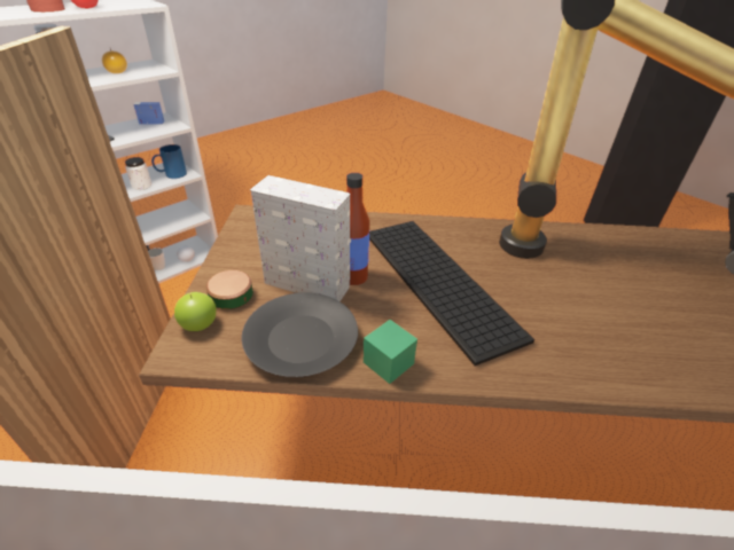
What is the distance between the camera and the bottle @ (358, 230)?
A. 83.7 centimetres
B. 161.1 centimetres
A. 83.7 centimetres
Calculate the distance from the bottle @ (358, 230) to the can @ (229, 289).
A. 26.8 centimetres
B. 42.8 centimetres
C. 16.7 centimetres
A. 26.8 centimetres
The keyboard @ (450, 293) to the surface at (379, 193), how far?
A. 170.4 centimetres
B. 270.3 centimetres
A. 170.4 centimetres
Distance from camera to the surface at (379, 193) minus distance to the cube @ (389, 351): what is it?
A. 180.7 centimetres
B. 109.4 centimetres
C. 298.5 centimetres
A. 180.7 centimetres
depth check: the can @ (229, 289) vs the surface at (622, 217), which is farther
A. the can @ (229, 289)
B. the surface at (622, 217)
B. the surface at (622, 217)
